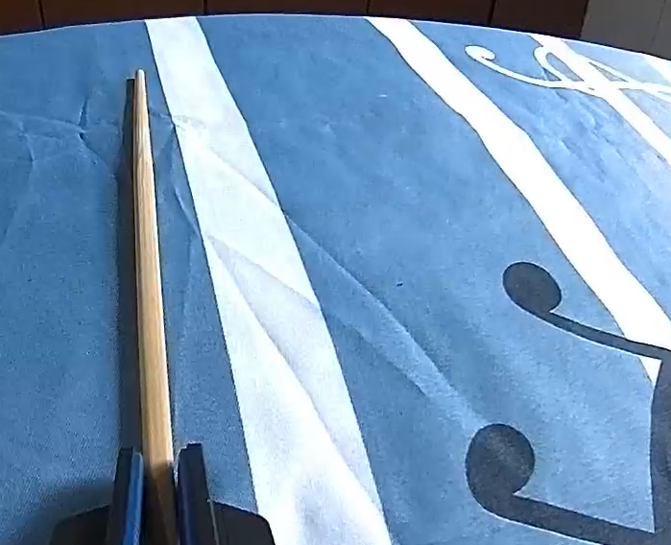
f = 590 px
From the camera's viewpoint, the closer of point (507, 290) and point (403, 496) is point (403, 496).
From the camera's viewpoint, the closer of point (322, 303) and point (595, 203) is point (322, 303).
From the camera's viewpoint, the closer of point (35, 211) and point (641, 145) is point (35, 211).
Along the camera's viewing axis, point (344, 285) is 17.8cm out.
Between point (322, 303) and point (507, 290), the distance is 6.5cm.
